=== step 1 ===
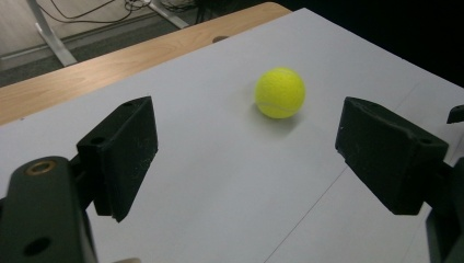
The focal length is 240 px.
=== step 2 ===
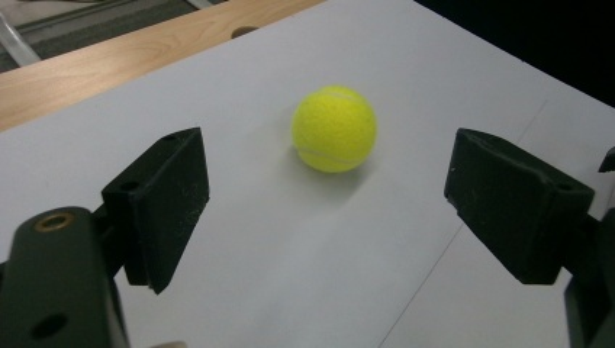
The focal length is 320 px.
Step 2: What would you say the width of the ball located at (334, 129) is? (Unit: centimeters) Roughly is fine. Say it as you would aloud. six centimetres
